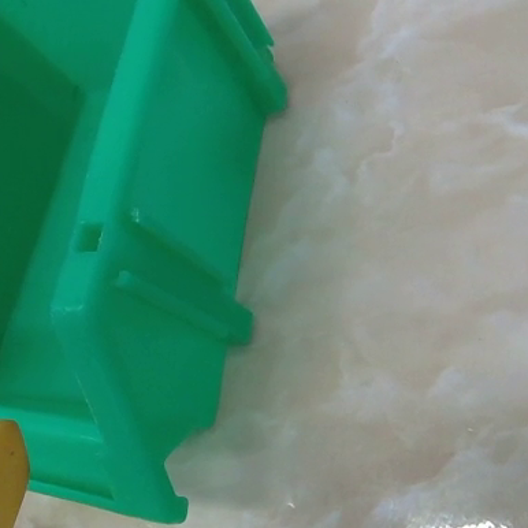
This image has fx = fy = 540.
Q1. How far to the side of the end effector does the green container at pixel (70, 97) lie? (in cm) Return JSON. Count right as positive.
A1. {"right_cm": -10.0}

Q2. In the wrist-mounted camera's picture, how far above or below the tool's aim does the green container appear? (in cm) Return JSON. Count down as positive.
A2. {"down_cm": -2.6}

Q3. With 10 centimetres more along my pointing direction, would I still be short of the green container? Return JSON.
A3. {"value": true}

